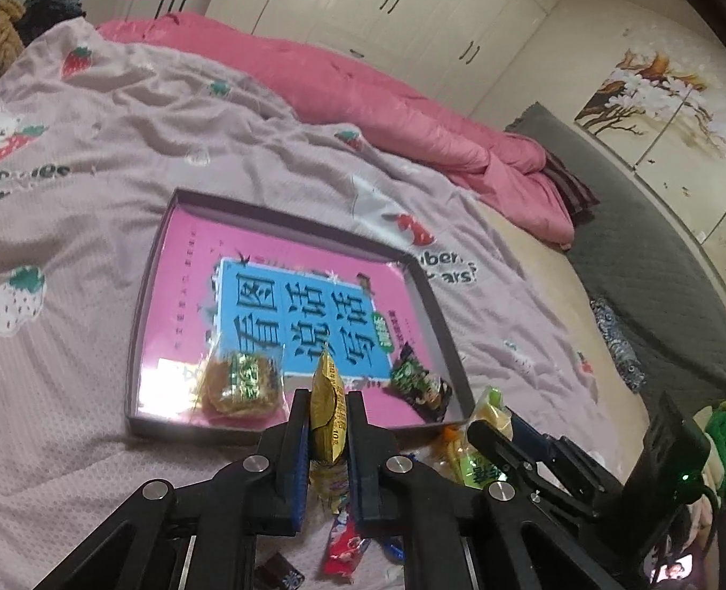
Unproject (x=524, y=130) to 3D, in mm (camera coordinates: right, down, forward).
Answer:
(1117, -1122, 1847)

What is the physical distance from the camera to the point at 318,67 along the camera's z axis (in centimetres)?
68.8

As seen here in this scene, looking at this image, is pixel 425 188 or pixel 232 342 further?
pixel 425 188

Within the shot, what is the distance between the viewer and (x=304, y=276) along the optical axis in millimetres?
329

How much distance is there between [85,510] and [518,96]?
3.087 m

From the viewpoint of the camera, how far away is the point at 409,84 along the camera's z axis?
2.343m

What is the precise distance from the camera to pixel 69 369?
145 millimetres

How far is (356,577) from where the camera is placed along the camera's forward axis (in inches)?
6.56

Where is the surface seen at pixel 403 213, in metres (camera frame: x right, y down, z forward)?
(0.061, -0.121, 0.478)

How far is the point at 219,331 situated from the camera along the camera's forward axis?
0.237 metres

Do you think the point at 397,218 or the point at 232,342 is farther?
the point at 397,218

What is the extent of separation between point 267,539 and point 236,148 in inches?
17.30

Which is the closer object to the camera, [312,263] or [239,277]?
[239,277]

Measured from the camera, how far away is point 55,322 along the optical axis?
15.6cm

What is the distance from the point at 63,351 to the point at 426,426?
281mm

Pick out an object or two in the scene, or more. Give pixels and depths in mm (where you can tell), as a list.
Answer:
- red packet [344,553]: 161 mm
- dark green packet [421,390]: 291 mm
- clear-wrapped brown snack [240,388]
- yellow snack packet [328,404]: 96 mm
- shallow grey tray [154,270]: 226 mm

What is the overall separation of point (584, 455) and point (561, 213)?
1.460 metres

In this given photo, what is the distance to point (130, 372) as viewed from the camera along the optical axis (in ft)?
0.505
